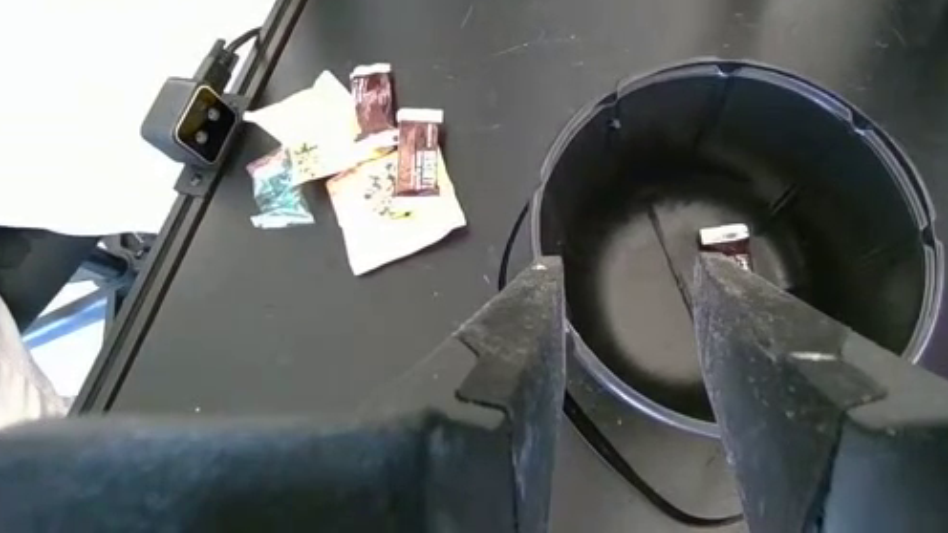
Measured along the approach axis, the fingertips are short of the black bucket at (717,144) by 10 inches.
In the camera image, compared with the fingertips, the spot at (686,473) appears lower.
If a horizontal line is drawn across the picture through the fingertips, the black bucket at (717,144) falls above it.
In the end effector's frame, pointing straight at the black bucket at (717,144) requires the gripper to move down.
